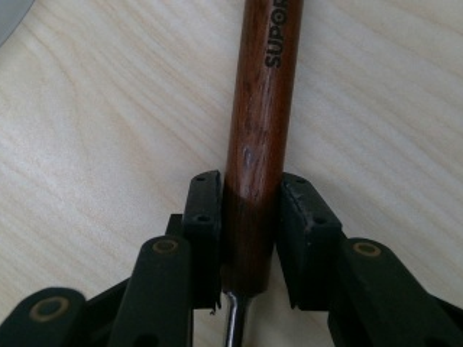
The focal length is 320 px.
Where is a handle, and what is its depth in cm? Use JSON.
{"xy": [261, 130], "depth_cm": 7.8}
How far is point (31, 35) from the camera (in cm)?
11.0
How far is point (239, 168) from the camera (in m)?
0.080
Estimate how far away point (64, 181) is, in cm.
11.2
